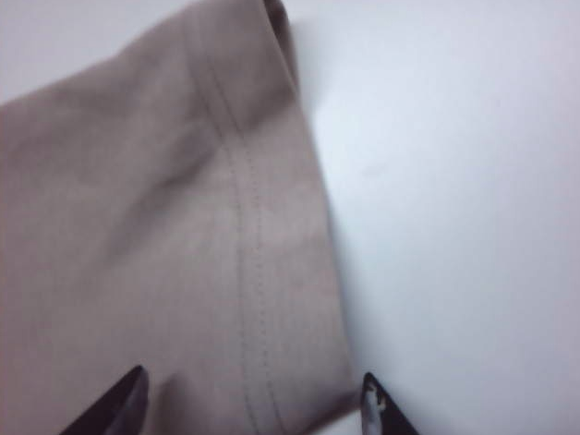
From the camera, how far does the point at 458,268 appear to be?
0.10 meters

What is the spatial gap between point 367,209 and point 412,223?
0.01 m

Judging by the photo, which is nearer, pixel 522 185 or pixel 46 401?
pixel 522 185

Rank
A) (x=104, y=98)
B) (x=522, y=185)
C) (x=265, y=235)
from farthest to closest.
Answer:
1. (x=104, y=98)
2. (x=265, y=235)
3. (x=522, y=185)

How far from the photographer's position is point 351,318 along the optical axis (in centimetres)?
10.9

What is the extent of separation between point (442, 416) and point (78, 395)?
0.11 metres

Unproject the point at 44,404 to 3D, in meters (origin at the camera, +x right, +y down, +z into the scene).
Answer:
(-0.080, 0.062, 0.139)

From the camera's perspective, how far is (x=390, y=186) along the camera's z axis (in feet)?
0.36

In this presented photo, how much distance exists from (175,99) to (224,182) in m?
0.03

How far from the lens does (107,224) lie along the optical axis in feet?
0.47

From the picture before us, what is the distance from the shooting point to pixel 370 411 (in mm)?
92

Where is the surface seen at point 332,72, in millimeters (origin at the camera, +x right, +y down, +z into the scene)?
(12, -42, 122)

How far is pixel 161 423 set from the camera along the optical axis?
0.12 m

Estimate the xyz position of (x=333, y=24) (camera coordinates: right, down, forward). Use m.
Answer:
(0.013, -0.057, 0.124)

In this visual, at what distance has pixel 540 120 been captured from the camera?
0.10 metres

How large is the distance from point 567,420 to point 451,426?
0.02 m

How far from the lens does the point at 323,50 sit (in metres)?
0.12

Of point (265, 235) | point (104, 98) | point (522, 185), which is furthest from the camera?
point (104, 98)

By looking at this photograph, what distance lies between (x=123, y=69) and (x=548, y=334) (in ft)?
0.48

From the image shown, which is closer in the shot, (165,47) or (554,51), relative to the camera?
(554,51)

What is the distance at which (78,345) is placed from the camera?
0.14 metres

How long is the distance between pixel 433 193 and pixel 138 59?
10.6cm

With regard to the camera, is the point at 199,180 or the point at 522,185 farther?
the point at 199,180
